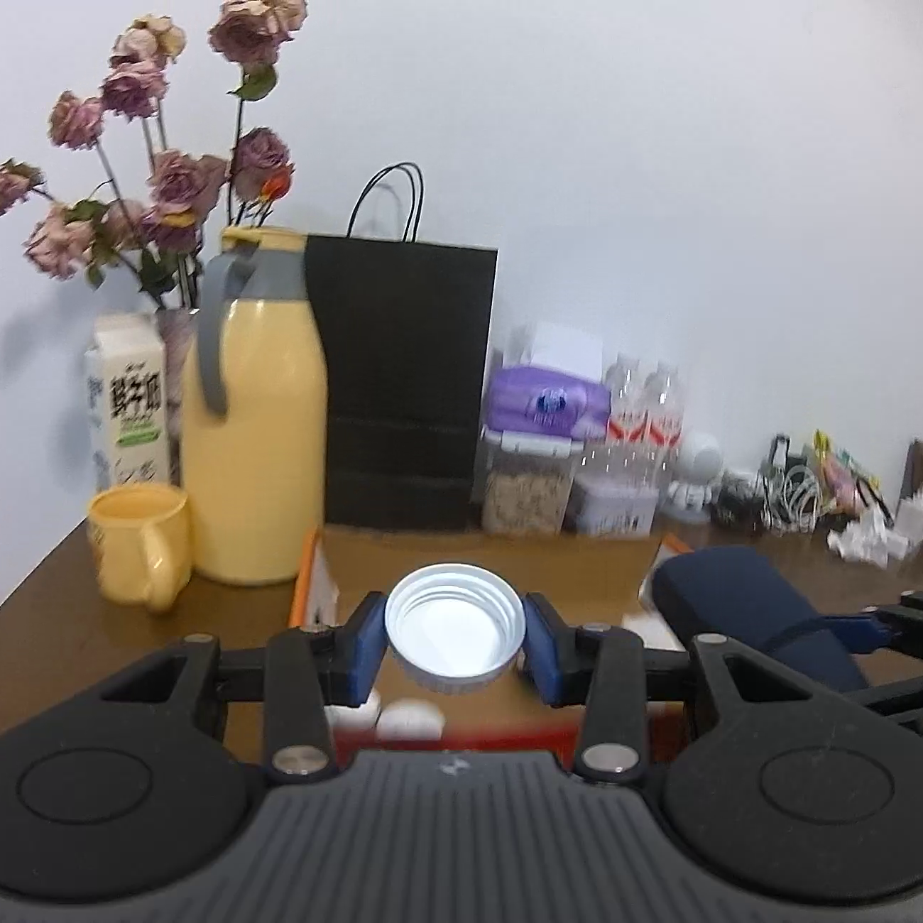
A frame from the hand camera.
- For this photo, is the white screw lid or the yellow jug closer to the camera?
- the white screw lid
- Width of the white screw lid please. Roughly is fine.
- around 36 millimetres
- How much distance separates the camera from the brown table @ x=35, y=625? Roughly is fine.
- around 319 millimetres
